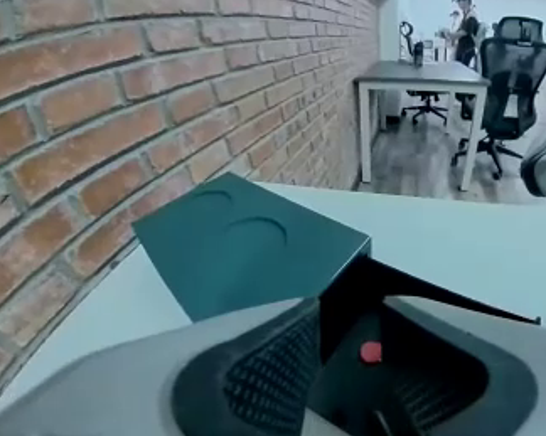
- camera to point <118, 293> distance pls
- 32.8 centimeters
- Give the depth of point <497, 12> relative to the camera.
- 218.2 centimeters
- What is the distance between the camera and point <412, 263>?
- 25.8 centimeters
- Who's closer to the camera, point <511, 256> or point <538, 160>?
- point <538, 160>
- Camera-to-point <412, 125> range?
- 246.2 centimeters
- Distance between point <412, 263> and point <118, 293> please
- 36.5 centimeters
